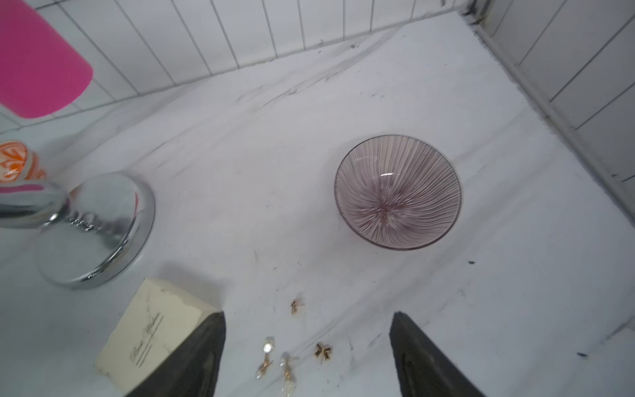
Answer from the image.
Input: How much distance separates the camera from pixel (154,113), in cm?
Output: 41 cm.
Input: Is pixel (254,257) in excess of 20 cm from the lens? (Y/N)
Output: Y.
Input: Camera-to-pixel (129,298) range, in cm?
Output: 27 cm.
Input: Find the distance between pixel (55,287) and the camera. Answer in cm.
Output: 29 cm.
Input: what is distance of pixel (281,334) to the camera
Answer in cm.
Output: 23 cm.
Input: camera to pixel (433,28) longer than camera to pixel (242,183)? (Y/N)
Output: Y.
Input: Give me the direct distance from pixel (129,298) to pixel (281,334). Answer in cm.
Output: 19 cm.
